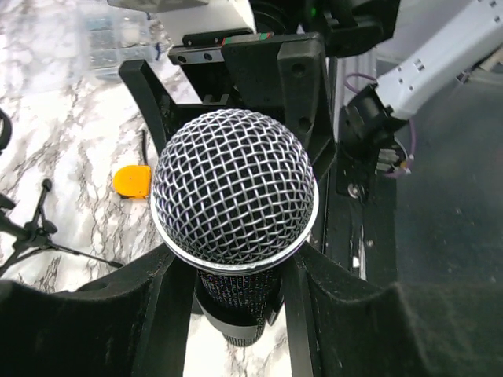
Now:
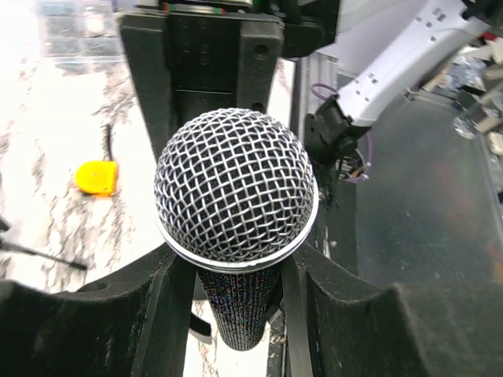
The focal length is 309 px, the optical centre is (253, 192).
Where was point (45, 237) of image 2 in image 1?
[89, 238]
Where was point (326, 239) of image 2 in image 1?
[362, 238]
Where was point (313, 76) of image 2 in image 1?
[349, 65]
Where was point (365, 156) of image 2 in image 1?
[407, 148]
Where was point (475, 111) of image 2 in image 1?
out of view
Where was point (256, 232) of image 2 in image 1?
moved
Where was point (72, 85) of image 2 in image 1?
[111, 94]
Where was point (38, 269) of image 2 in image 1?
[82, 268]
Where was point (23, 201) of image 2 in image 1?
[70, 205]
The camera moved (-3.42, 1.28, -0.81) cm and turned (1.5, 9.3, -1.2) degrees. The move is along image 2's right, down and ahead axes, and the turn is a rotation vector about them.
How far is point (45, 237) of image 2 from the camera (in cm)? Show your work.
Same point in image 1: (89, 238)
Lens distortion: small
Corrected for the turn = (89, 238) rotated by (-1.5, -9.3, 1.2) degrees = (16, 247)
Disparity in x = 16 - 45 = -29 px
Pixels from centre = 16 - 253 = -237 px
Depth = (focal length · move right - pixels from centre · move ahead) / disparity = (309 · (-3.42) - (-237) · (-0.81)) / (-29) = (-1056.78 - 191.97) / (-29) = -1248.75 / (-29) = 43.1 cm
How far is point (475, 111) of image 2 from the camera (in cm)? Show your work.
Same point in image 1: out of view, so can't triangulate
Depth ≈ 75.8 cm
